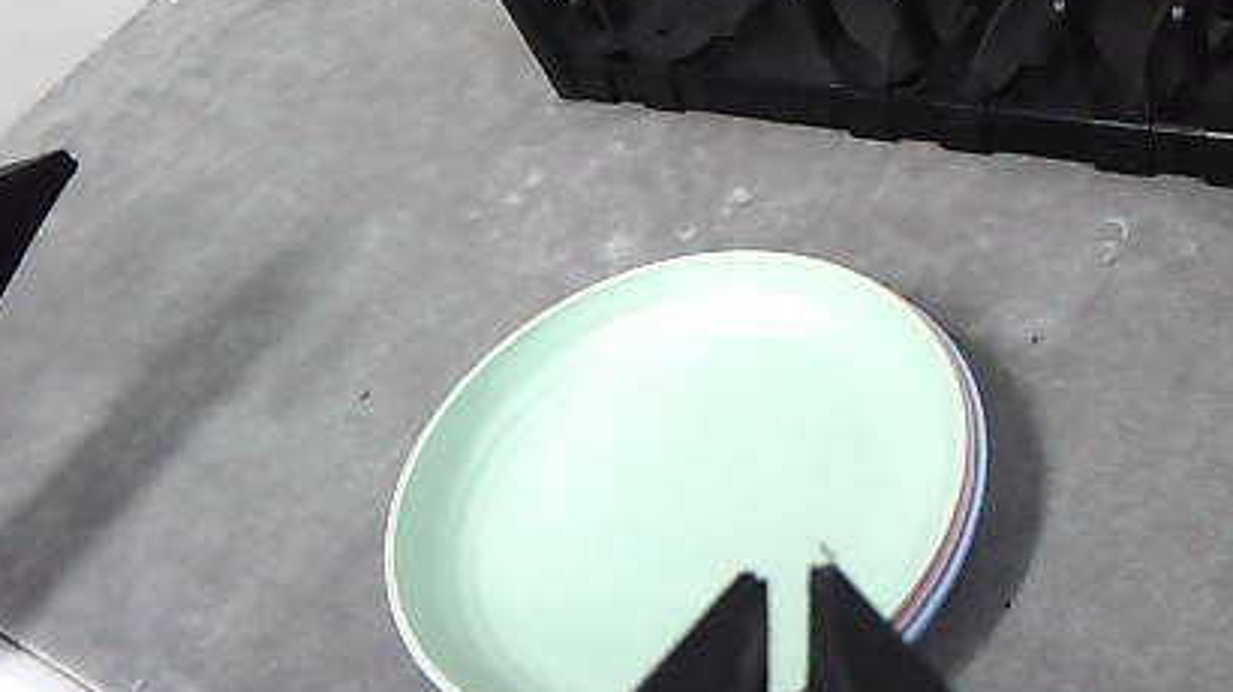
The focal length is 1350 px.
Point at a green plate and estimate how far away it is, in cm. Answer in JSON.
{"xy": [714, 416], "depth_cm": 50.0}
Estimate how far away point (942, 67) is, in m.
0.557
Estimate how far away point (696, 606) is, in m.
0.447
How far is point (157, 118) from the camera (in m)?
0.856
